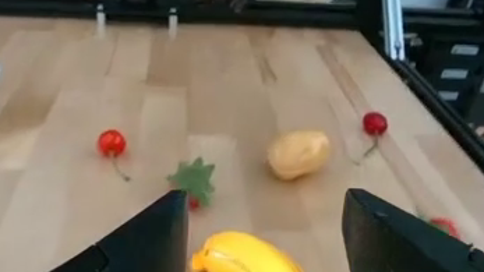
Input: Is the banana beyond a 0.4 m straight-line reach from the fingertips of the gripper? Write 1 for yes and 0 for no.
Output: 0
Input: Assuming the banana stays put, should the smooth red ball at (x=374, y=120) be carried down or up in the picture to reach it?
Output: down
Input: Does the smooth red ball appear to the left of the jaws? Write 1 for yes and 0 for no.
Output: 0
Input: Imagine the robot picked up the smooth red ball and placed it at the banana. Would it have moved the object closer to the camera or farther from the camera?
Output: closer
